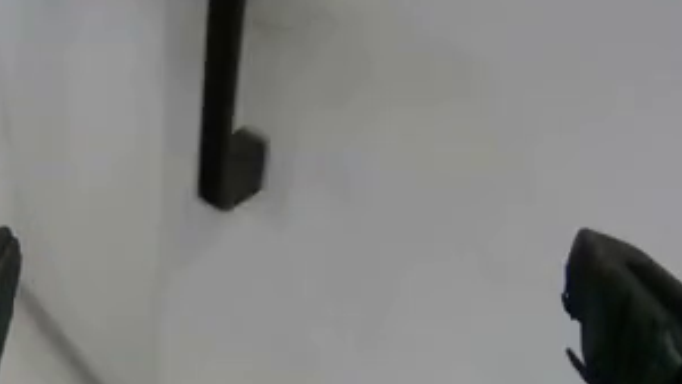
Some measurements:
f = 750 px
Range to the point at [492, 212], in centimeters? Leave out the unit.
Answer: 27.5
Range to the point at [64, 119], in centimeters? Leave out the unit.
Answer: 62.9
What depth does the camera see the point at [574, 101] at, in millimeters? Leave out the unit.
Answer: 241
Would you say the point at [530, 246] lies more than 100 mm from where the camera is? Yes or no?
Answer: Yes
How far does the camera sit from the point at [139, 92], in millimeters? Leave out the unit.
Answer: 520
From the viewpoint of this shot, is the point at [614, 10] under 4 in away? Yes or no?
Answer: No
